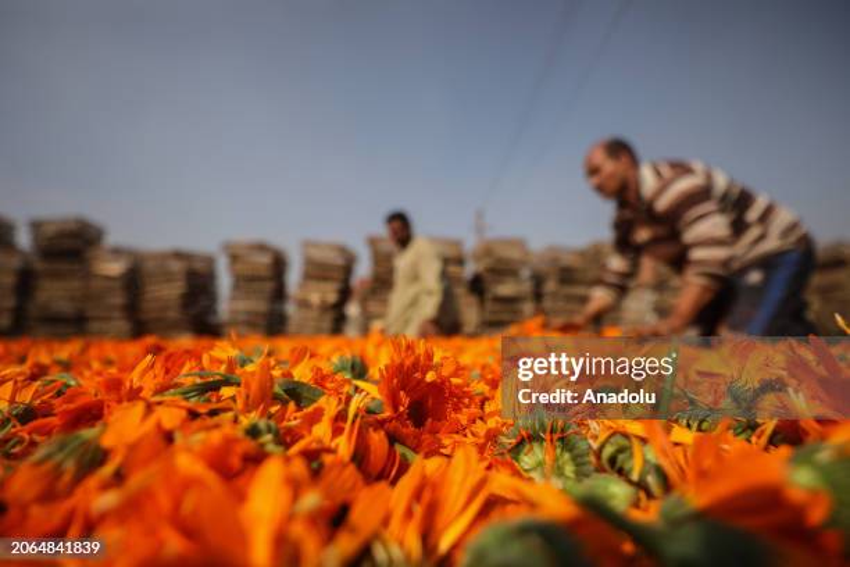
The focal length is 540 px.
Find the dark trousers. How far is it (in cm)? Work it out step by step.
Pixel: (764, 298)
Edges: (700, 331), (813, 270)
Size in pixels = √((813 - 700)² + (331 - 270)²) = 128 px
Actual size ≈ 47.6 cm
Distance from the camera = focal length · actual size / size in pixels = 540 · 47.6 / 128 = 200.8 cm
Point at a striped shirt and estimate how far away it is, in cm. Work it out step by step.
Pixel: (695, 225)
Edges: (614, 234), (795, 217)
Size in pixels = √((795 - 614)² + (234 - 217)²) = 182 px
Actual size ≈ 67.9 cm
Distance from the camera = focal length · actual size / size in pixels = 540 · 67.9 / 182 = 201.5 cm
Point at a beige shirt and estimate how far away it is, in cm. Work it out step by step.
Pixel: (414, 288)
Edges: (404, 334), (427, 239)
Size in pixels = √((427 - 404)² + (334 - 239)²) = 98 px
Actual size ≈ 54.1 cm
Distance from the camera = focal length · actual size / size in pixels = 540 · 54.1 / 98 = 298.1 cm
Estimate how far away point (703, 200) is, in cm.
193.8
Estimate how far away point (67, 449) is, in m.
0.587
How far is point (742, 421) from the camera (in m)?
0.698
